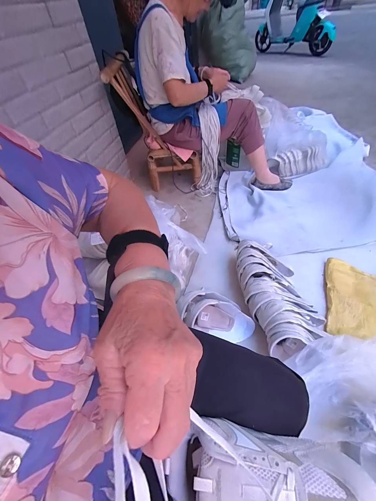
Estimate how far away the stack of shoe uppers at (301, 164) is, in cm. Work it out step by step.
Opposite edges: (269, 168), (326, 154)
Physical size ≈ 34.1 cm
Apparent size = √((326 − 269)² + (168 − 154)²) = 59 px
Focal length ≈ 230 px
Depth = focal length × physical size ÷ apparent size = 230 × 34.1 ÷ 59 = 132.9 cm
